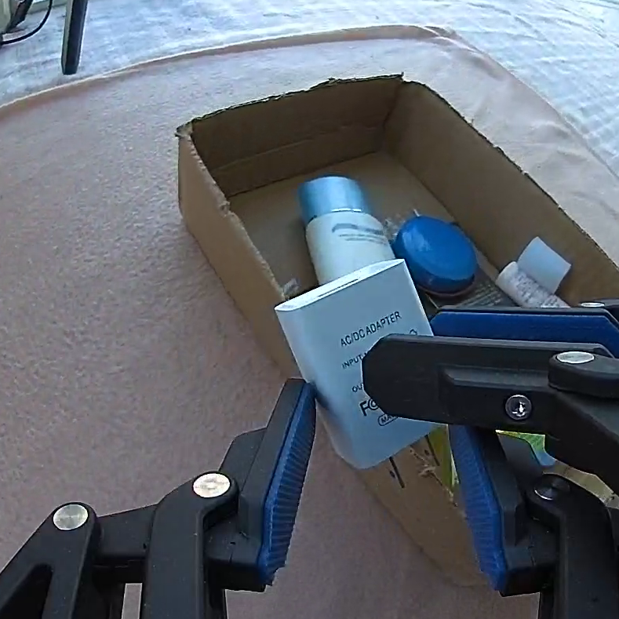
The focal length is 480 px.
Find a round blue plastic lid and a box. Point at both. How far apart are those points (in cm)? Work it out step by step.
Round blue plastic lid: at (438, 253), depth ~ 27.2 cm
Box: at (389, 132), depth ~ 33.9 cm
Difference in the image plane ~ 9.2 cm
Depth difference = 33.9 - 27.2 = 6.7 cm
Distance = sqrt(difference in the image plane**2 + depth difference**2) = sqrt(9.2**2 + 6.7**2) = 11.4 cm
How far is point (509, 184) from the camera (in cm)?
29.0
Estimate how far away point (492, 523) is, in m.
0.070
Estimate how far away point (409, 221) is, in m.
0.281
